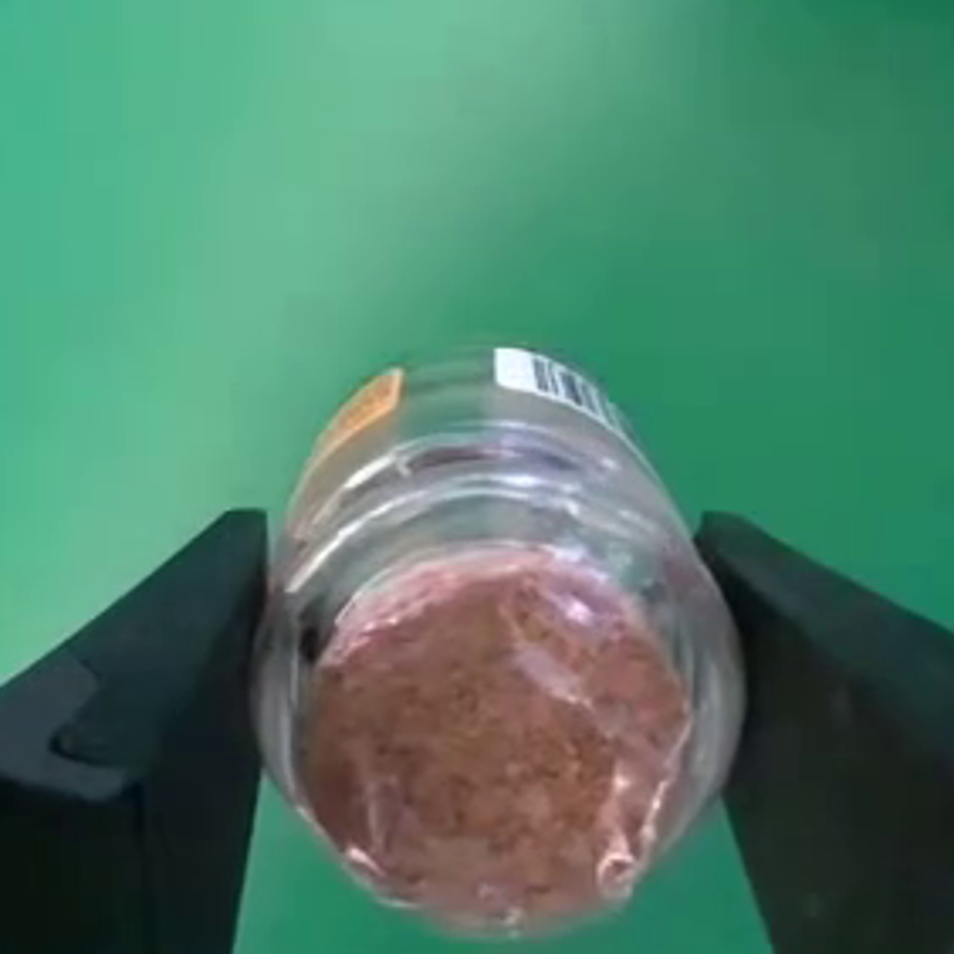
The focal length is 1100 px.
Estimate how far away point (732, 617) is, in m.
0.087
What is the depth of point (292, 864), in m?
0.214
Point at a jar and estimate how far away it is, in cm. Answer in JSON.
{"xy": [498, 671], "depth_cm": 8.2}
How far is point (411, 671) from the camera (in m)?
0.082
